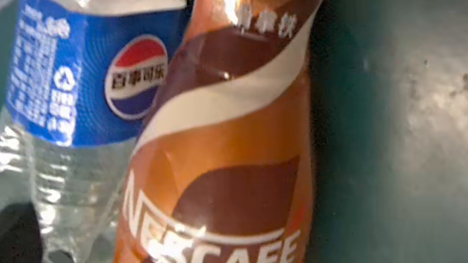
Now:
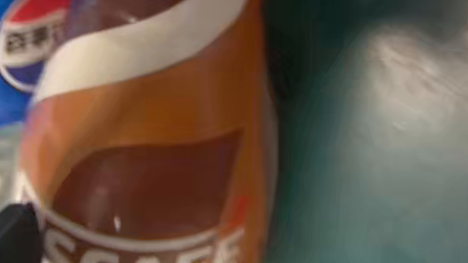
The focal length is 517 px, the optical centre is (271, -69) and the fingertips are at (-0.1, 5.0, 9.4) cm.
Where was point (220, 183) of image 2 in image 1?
[287, 195]
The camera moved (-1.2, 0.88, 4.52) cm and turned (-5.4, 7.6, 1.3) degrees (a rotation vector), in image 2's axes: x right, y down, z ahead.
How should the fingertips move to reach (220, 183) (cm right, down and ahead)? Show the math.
Same point in image 1: (287, 195)
Lens distortion: small, but non-square pixels can throw off triangulation
Estimated depth ≈ 9.5 cm
Right of the camera ≈ -1.0 cm
Down from the camera ≈ 4.4 cm
From the fingertips = (right, down, depth) - fingertips = (-1.0, 4.4, 9.5) - (-0.1, 5.0, 9.4) = (-0.9, -0.6, 0.1) cm
Would the fingertips close on that exact spot? yes
